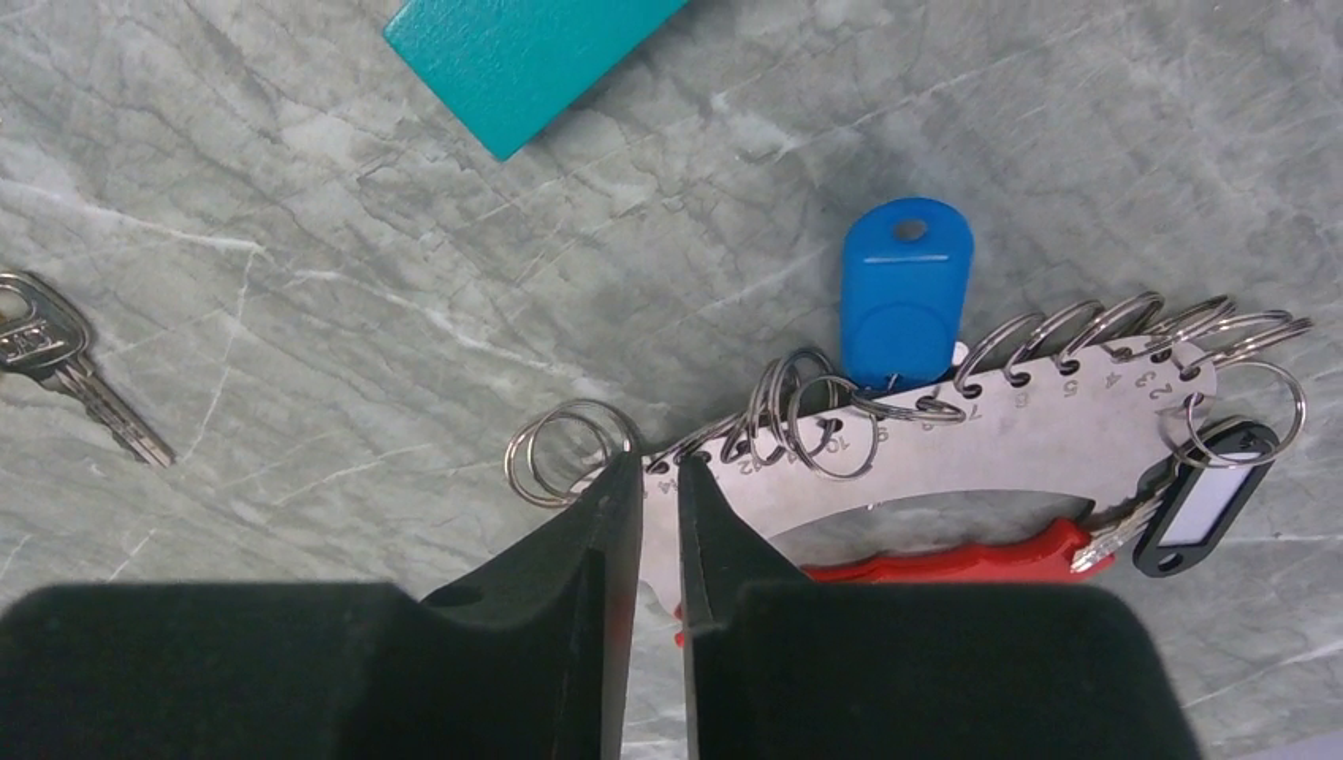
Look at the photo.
The span of the blue-tagged key near (911, 241) from edge to edge is 2.2 centimetres.
The teal block near (506, 56) has a depth from the camera of 10.2 centimetres.
